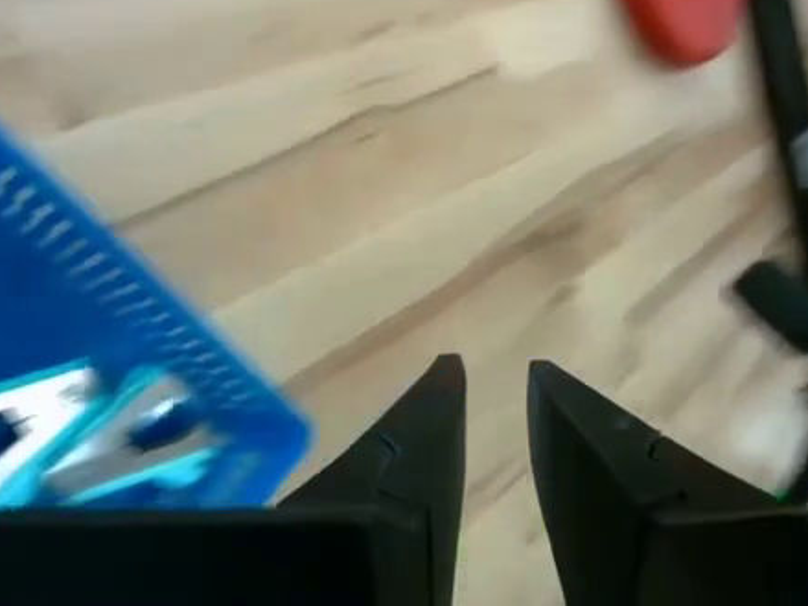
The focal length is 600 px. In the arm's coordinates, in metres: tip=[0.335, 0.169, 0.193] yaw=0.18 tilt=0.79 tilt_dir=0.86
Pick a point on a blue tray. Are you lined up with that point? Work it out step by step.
Blue tray: pixel (2, 291)
Spot straight below the gripper: (240, 370)
Error right in the image ≈ -0.071 m
Error up in the image ≈ 0.029 m
Image right, in the arm's axes = (cos(yaw), sin(yaw)) = (cos(0.18), sin(0.18)) = (0.984, 0.179)
Image up, in the arm's axes = (-sin(yaw), cos(yaw)) = (-0.179, 0.984)
Move = error right * image right + error up * image up = -0.071 * (0.984, 0.179) + 0.029 * (-0.179, 0.984) = (-0.075, 0.016) m
New position = tip + move = (0.335, 0.169) + (-0.075, 0.016) = (0.260, 0.185) m
Length of the move = sqrt((-0.075)^2 + 0.016^2) = 0.077 m
Lined up (within 0.02 m)? 0.077 >= 0.02, so no
